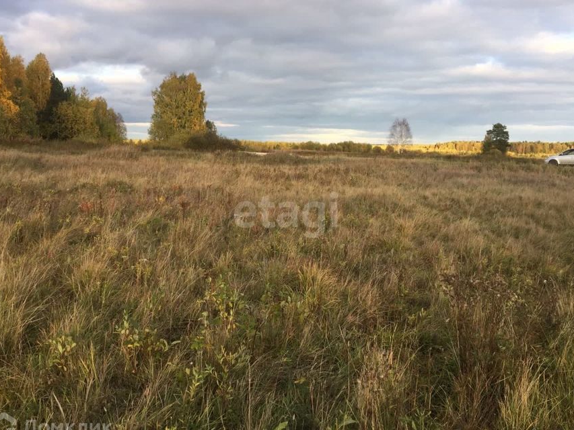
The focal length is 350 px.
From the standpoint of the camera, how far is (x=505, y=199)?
9718 mm

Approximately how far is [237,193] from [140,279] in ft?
16.6

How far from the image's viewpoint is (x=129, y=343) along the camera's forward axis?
2103mm

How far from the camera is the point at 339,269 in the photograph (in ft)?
12.8

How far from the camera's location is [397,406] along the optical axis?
1.85 m

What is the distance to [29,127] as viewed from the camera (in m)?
30.8

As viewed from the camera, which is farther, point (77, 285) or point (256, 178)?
point (256, 178)

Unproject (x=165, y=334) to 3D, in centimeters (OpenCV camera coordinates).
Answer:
(-88, 86, 251)

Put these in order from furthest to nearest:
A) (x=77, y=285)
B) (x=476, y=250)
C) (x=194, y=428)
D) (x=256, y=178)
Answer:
(x=256, y=178) → (x=476, y=250) → (x=77, y=285) → (x=194, y=428)

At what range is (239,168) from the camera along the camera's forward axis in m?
14.3

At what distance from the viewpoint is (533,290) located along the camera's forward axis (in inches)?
135

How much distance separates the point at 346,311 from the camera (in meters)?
2.93

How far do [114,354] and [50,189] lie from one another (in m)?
6.08

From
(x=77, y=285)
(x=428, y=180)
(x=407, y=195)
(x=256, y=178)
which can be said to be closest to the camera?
(x=77, y=285)

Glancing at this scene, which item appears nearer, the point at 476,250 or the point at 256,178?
the point at 476,250

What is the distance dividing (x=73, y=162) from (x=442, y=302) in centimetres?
1363

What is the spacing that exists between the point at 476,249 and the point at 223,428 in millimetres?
4533

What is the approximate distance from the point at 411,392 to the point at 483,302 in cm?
108

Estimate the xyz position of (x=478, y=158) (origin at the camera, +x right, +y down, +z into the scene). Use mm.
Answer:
(18598, -5457, 33834)

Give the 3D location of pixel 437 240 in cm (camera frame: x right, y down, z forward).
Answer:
(233, 40, 541)

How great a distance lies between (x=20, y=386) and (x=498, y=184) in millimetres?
15450

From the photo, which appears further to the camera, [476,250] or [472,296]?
[476,250]

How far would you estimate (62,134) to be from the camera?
36627 millimetres
